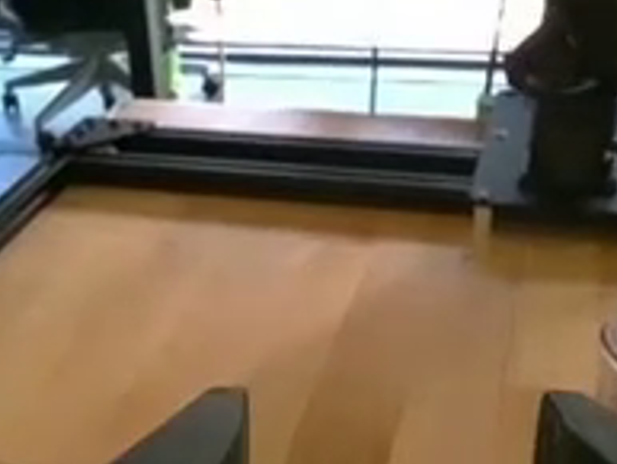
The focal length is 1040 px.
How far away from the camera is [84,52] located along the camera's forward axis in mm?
2737

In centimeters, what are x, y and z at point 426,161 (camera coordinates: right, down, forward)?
(8.8, -5.2, 77.4)

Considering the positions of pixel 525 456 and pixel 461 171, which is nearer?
pixel 525 456

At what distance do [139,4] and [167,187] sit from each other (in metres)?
1.686

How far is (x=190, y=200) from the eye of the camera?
768 mm

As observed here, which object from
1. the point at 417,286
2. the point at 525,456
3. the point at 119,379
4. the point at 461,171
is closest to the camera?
the point at 525,456

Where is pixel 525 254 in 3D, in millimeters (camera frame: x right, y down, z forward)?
(142, 15, 682)

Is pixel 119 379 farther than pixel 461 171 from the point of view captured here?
No

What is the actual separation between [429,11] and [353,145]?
8.570 ft

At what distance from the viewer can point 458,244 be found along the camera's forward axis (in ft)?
2.278

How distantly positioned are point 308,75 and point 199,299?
272.1cm

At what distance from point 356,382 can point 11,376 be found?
7.57 inches

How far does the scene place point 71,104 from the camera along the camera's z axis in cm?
324.9

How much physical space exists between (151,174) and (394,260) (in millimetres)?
215

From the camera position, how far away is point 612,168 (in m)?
0.715

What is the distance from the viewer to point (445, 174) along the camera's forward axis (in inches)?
29.73

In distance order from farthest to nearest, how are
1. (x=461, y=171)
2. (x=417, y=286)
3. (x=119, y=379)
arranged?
(x=461, y=171) → (x=417, y=286) → (x=119, y=379)

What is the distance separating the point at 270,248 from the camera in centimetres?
69.8

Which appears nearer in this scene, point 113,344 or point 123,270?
point 113,344

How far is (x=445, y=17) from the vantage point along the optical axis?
3304 mm

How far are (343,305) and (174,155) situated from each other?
236 mm

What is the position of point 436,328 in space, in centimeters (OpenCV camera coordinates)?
(7.4, 5.6, 60.6)

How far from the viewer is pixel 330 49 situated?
3.410 m
